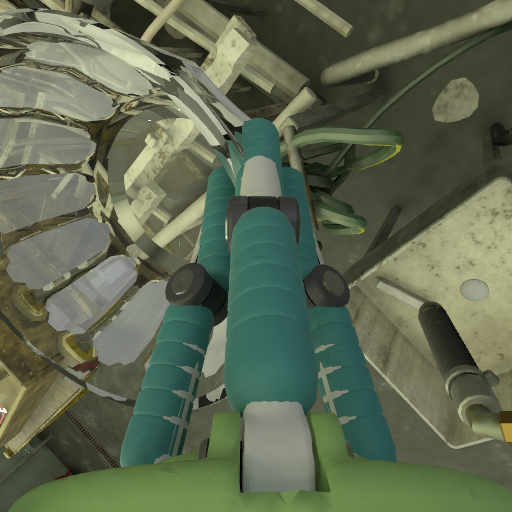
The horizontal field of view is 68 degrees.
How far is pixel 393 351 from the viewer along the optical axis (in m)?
0.951

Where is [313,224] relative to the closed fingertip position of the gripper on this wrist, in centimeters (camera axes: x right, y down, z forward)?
(9.9, -3.1, 52.7)

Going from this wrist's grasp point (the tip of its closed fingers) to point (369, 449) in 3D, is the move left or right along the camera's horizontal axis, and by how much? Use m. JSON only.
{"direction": "right", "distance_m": 0.025}

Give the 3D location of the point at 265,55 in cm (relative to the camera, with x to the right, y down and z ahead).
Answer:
(2.4, -51.4, 96.8)

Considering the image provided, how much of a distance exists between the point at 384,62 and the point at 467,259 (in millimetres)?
474

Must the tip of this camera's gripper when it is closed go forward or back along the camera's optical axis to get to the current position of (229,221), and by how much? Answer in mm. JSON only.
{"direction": "back", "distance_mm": 47}

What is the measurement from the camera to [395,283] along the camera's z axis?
97.8cm

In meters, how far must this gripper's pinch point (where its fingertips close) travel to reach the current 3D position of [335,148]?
1.043

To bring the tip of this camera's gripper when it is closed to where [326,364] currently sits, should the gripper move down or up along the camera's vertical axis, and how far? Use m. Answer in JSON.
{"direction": "down", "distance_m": 0.052}

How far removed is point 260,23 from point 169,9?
0.776 meters

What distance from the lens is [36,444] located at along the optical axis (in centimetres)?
451.2

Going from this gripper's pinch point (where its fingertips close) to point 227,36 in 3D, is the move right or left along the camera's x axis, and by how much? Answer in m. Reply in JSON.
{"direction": "left", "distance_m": 0.051}

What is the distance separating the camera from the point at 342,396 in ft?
0.298

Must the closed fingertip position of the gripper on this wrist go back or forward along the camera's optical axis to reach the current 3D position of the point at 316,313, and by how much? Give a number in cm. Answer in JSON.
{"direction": "back", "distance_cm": 2.5}

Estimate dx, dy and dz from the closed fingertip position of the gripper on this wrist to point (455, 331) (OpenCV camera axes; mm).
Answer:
(258, 122, 362)

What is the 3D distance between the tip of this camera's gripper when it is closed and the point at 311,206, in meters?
0.543

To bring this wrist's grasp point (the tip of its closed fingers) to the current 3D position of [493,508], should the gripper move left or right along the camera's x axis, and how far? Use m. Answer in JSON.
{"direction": "right", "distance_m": 0.026}

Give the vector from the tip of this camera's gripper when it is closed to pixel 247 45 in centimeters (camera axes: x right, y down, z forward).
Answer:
(-1.6, -35.2, 54.6)

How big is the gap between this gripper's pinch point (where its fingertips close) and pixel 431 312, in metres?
0.491

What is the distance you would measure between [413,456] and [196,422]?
1509 millimetres
